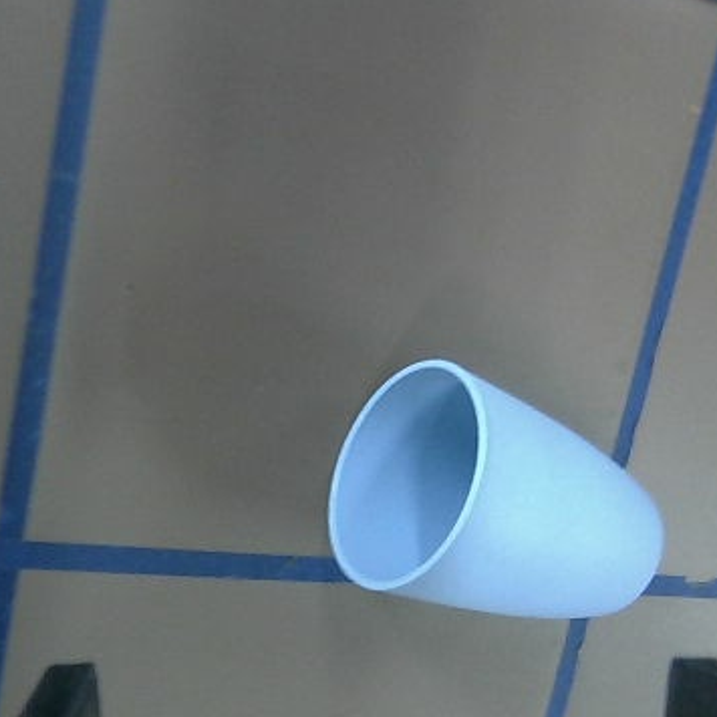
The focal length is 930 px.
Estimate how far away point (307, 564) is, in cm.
34.2
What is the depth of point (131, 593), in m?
0.320
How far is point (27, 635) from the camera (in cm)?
30.9
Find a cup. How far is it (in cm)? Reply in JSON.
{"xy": [472, 504], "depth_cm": 26.6}
